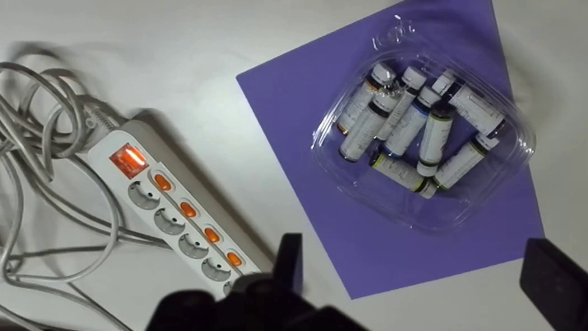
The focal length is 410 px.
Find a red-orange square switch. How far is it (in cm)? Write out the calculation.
Position in the image: (129, 161)
Opposite edges: (119, 149), (140, 172)
Size in pixels = √((140 - 119)² + (172 - 149)²) = 31 px
Actual size ≈ 3.4 cm
Distance = focal length × actual size / size in pixels = 410 × 3.4 / 31 = 45.0 cm
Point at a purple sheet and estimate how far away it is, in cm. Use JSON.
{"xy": [313, 185], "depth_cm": 49.5}
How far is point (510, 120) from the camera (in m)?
0.394
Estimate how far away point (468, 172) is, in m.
0.452
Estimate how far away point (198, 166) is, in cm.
50.2
